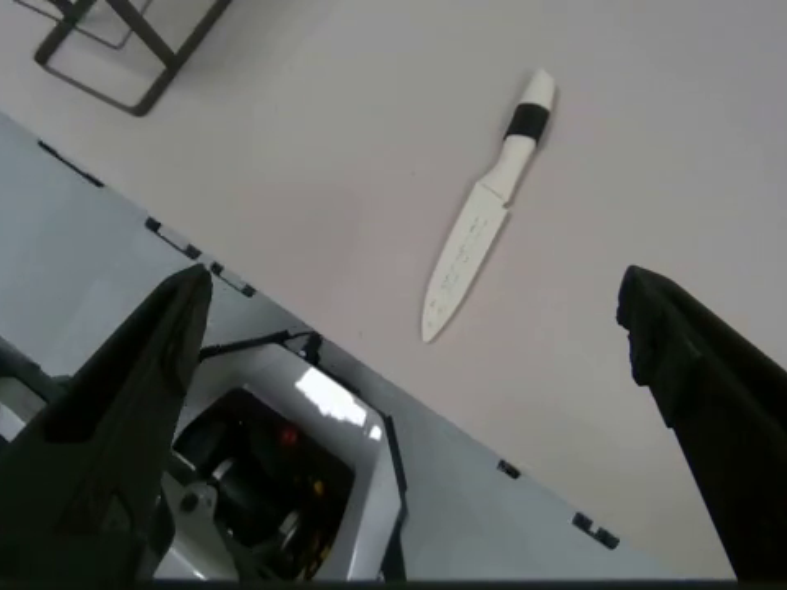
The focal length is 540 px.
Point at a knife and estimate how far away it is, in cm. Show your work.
Location: (476, 228)
Edges: (422, 336), (551, 78)
Span in the image = √((551 - 422)² + (336 - 78)²) = 288 px
True span ≈ 18.2 cm
Depth = focal length × true span / span in the image = 540 × 18.2 / 288 = 34.1 cm
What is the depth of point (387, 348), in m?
0.33
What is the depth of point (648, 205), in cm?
31.9
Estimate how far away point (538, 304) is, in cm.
31.8
